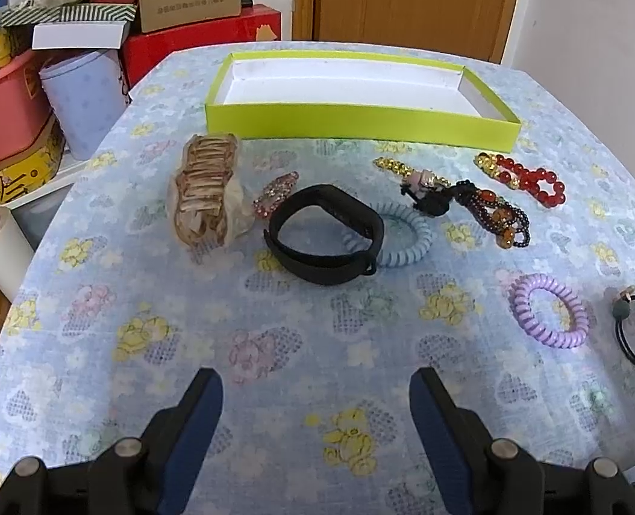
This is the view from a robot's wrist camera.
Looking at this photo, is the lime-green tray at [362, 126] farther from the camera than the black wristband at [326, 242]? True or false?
true
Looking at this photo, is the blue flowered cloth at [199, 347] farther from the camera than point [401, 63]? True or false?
false
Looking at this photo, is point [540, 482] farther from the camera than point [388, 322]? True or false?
false
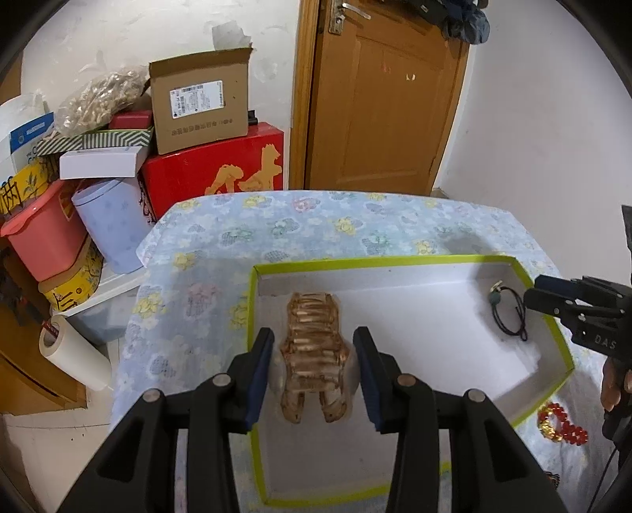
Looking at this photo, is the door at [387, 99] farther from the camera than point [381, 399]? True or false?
true
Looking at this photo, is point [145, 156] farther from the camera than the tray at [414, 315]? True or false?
true
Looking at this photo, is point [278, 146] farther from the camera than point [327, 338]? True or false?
true
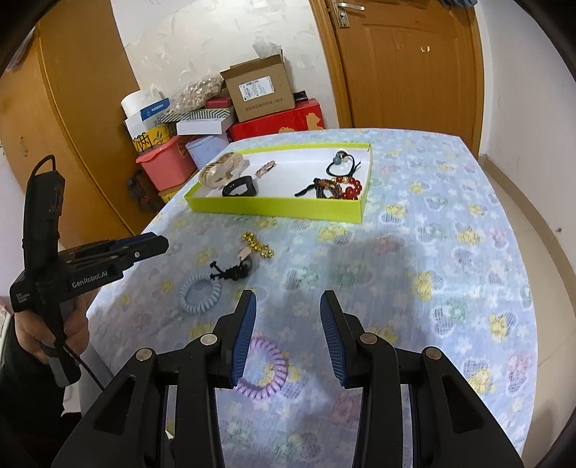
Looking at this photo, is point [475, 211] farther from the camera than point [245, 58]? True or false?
false
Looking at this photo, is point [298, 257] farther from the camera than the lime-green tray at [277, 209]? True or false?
false
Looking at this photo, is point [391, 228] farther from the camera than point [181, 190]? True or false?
false
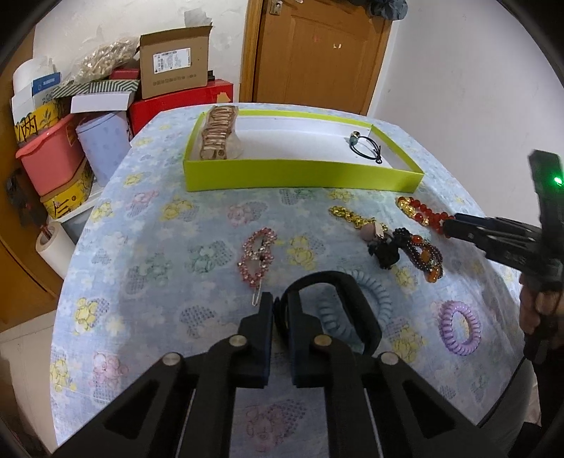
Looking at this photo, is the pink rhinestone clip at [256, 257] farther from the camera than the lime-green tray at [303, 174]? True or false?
false
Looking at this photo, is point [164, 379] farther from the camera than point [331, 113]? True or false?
false
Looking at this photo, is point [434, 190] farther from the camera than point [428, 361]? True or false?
true
